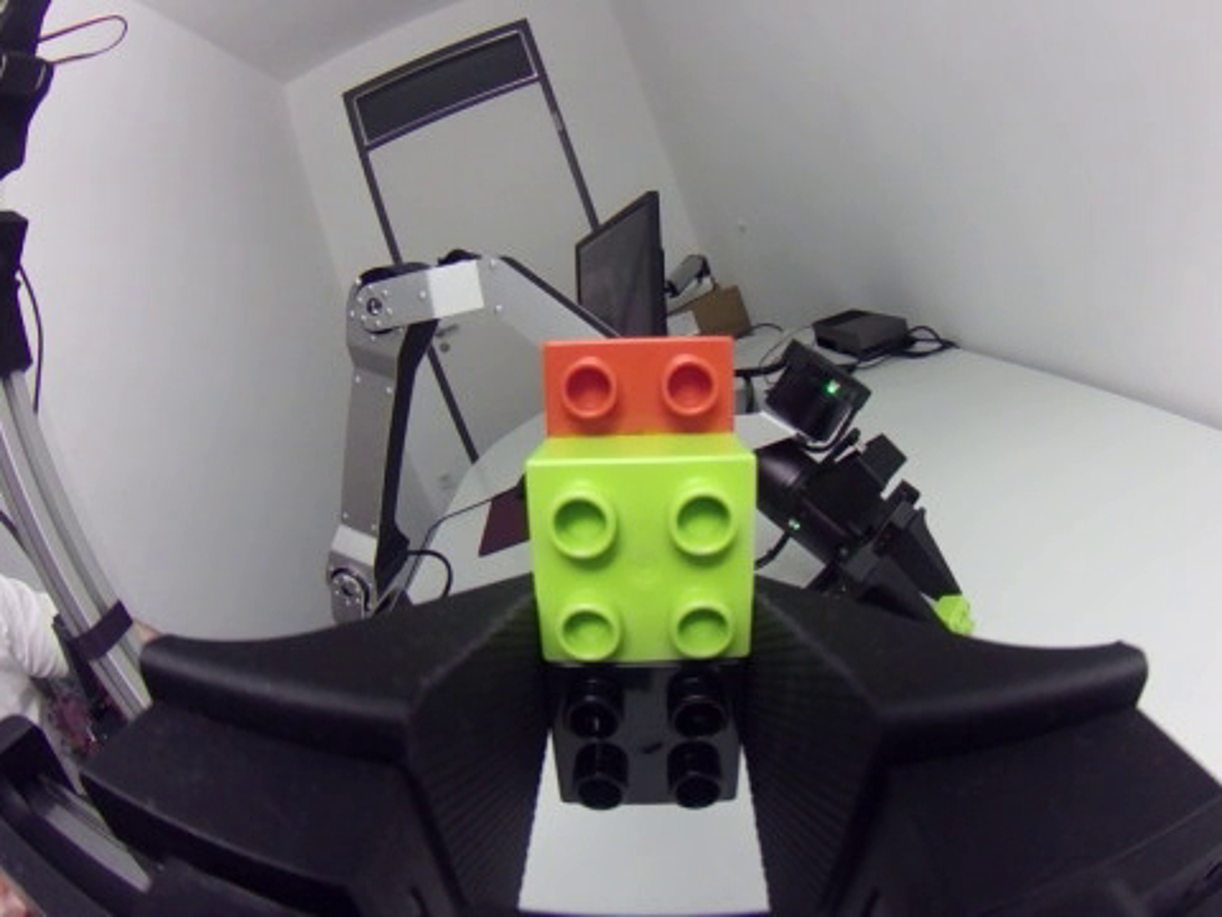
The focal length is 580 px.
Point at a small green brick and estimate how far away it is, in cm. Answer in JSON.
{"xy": [640, 500], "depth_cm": 8.5}
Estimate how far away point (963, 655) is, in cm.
5.2
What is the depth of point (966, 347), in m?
0.95
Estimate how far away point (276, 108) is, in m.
2.11
